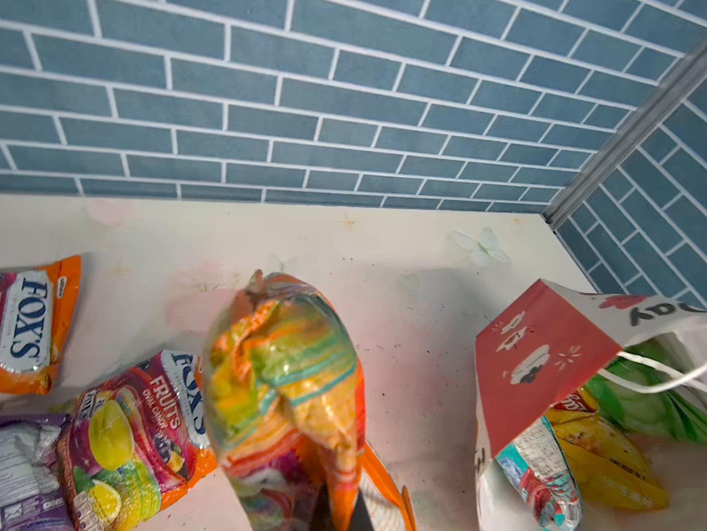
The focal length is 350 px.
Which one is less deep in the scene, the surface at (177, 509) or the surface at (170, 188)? the surface at (177, 509)
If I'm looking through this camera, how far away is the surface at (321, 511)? 6.9 cm
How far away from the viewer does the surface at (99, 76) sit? 38.8 cm
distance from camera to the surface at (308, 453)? 7.8 cm
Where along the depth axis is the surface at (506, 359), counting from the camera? 32.9 cm
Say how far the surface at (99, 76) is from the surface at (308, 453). 46.9 cm
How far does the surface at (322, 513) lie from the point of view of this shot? 6.8 cm
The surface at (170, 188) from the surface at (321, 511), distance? 53.9 cm
